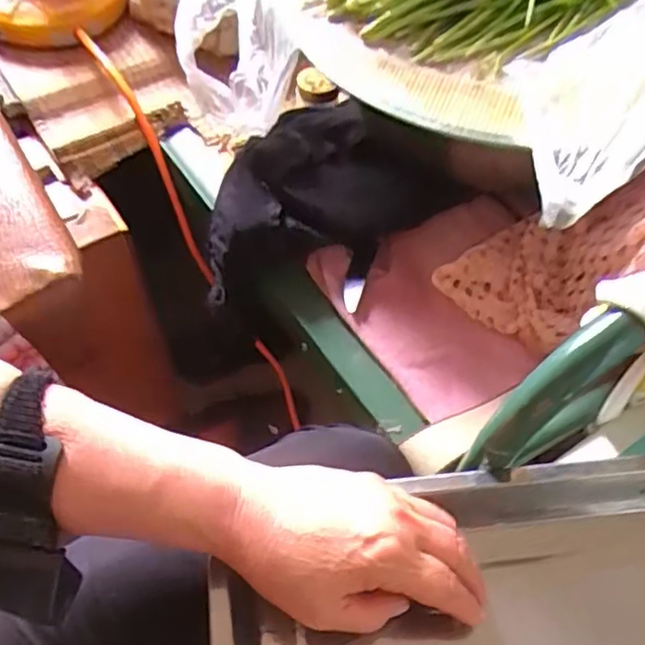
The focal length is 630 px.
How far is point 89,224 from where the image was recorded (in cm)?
61.4

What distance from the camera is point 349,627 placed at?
0.298 metres

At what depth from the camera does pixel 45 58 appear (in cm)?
69.4

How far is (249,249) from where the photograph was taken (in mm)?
574

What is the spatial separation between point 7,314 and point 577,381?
41.2 cm

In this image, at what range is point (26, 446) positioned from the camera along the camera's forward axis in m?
0.282

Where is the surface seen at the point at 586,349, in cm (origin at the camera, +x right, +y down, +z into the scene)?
(13.6, 1.8, 32.9)

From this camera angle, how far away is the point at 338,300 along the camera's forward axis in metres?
0.552

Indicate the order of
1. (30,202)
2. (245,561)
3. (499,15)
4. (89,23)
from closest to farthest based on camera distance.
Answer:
1. (245,561)
2. (499,15)
3. (30,202)
4. (89,23)

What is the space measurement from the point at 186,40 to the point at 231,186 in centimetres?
11.6

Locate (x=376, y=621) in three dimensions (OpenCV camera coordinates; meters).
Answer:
(0.029, 0.161, 0.306)

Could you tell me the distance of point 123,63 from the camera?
71.8 cm

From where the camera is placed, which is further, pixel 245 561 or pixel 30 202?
pixel 30 202

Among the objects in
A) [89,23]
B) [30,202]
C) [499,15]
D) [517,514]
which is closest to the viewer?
[517,514]

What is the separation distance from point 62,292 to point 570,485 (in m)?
0.402

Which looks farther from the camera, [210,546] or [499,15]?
[499,15]

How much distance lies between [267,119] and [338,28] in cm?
8.3

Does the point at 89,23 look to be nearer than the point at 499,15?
No

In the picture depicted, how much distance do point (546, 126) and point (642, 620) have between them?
31.6 centimetres

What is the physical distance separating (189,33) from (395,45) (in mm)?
176

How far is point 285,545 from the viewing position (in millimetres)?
290

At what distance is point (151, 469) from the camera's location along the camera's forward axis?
294mm

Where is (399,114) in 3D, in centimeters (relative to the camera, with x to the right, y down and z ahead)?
(5.2, -13.1, 47.7)
